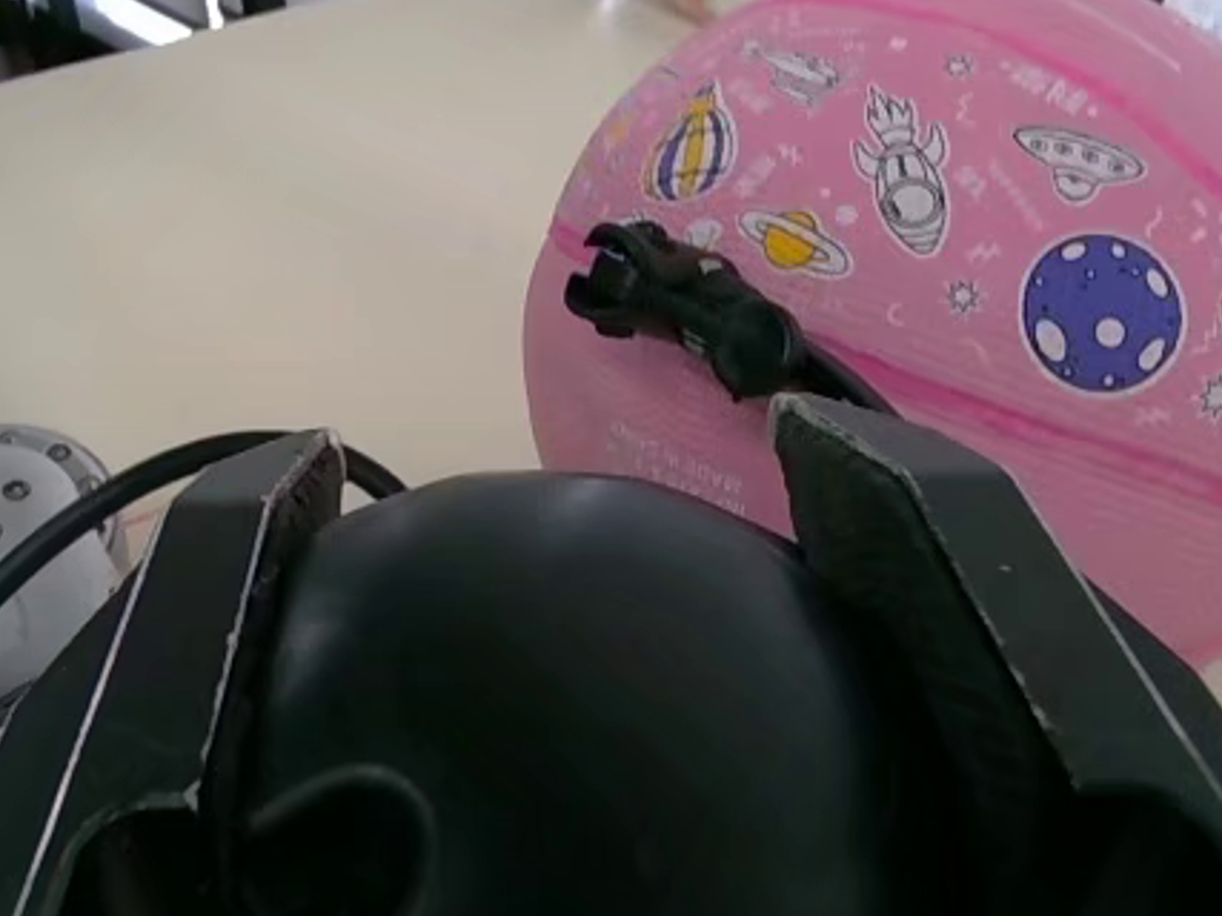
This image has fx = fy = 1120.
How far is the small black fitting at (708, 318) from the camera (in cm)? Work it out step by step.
Actual size ≈ 5.3 cm
Edges: (594, 262), (889, 407)
Size in the image = √((889 − 594)² + (407 − 262)²) = 329 px
Depth = focal length × actual size ÷ size in the image = 1120 × 5.3 ÷ 329 = 18.0 cm
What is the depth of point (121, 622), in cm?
6.9
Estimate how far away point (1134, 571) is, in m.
0.193
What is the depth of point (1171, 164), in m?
0.187
